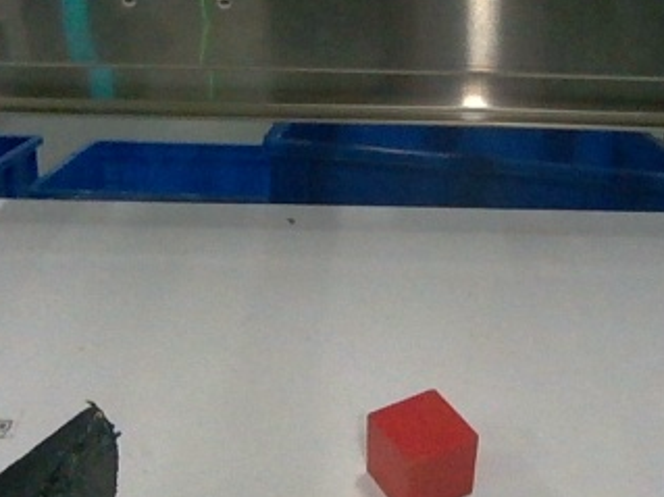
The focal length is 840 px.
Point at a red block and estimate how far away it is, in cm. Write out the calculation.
Position in the image: (419, 439)
Edges: (372, 475), (473, 429)
Size in the image = √((473 − 372)² + (475 − 429)²) = 111 px
Real size ≈ 4.9 cm
Depth = focal length × real size / size in the image = 840 × 4.9 / 111 = 37.1 cm
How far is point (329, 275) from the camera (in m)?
0.520
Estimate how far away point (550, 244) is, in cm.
56.6
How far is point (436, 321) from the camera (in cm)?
48.3
